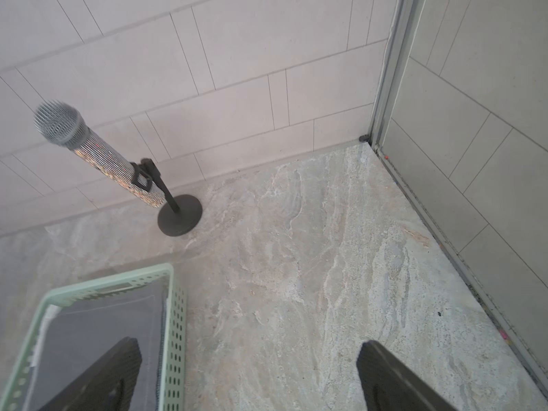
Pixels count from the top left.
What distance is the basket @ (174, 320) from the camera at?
Around 34.5 centimeters.
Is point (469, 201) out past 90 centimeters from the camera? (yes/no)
No.
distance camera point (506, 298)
Around 34.6 centimeters.
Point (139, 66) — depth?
Around 41.0 centimeters.
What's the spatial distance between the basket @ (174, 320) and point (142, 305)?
Around 8.2 centimeters.
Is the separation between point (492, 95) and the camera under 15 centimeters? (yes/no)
No.
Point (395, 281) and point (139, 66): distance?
Around 57.4 centimeters.
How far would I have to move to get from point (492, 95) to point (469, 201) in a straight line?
Around 14.2 centimeters.
